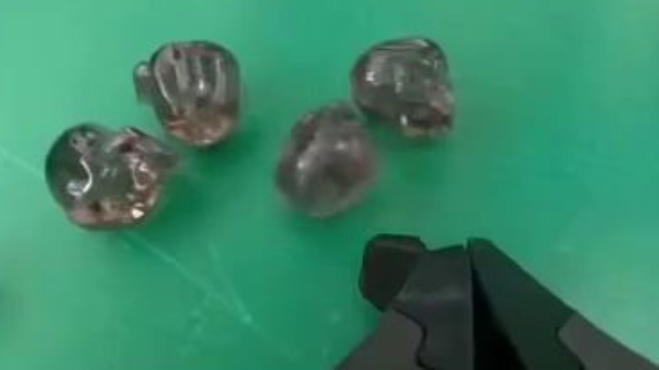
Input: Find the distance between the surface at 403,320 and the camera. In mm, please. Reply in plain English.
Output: The surface at 403,320 sits about 71 mm away.
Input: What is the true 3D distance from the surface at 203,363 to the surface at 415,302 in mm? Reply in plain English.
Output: Roughly 63 mm.
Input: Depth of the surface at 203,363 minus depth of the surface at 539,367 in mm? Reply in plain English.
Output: It's 64 mm deeper.
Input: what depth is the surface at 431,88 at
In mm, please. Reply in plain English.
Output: Looks like 130 mm.
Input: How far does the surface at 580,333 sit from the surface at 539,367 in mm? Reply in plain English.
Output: Best guess: 9 mm.
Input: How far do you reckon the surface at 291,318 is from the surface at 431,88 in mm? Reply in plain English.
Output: Close to 59 mm.
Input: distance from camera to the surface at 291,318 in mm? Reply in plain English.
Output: 125 mm or so.
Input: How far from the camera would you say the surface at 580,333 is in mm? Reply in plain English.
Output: That's 65 mm.
